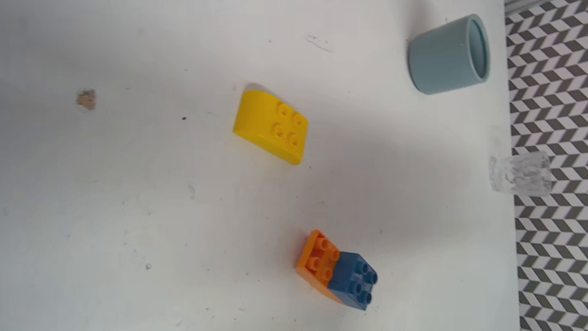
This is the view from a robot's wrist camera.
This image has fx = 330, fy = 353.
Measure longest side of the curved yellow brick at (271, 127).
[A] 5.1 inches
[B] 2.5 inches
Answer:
[B] 2.5 inches
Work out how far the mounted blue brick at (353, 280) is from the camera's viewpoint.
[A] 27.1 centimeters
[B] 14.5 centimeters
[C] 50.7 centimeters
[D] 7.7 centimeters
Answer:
[A] 27.1 centimeters
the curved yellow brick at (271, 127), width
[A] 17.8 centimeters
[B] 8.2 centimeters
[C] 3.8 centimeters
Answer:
[C] 3.8 centimeters
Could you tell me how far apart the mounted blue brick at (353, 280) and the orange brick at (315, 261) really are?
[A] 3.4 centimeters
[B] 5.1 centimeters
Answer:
[A] 3.4 centimeters
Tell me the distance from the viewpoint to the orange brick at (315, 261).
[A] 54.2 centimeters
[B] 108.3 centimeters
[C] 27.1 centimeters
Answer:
[C] 27.1 centimeters
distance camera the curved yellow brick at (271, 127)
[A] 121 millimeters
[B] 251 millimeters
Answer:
[B] 251 millimeters
